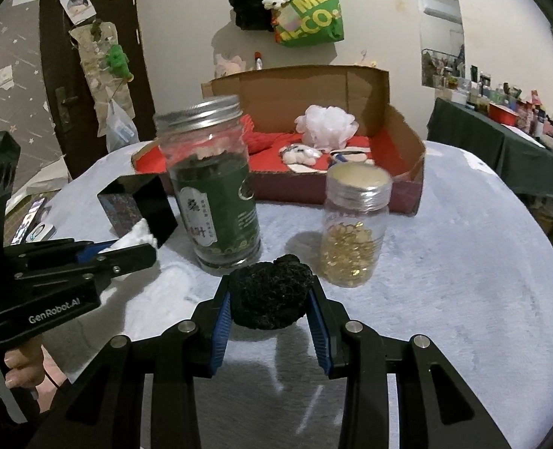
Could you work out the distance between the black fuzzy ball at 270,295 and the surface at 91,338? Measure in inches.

6.3

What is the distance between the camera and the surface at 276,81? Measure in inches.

15.3

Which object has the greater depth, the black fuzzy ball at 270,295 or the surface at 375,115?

surface at 375,115

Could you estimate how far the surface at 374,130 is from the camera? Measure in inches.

15.4

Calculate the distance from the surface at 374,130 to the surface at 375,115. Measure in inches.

1.2

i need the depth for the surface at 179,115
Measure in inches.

4.2

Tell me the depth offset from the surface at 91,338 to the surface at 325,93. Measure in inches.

10.0

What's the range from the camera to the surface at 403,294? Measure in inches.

5.6

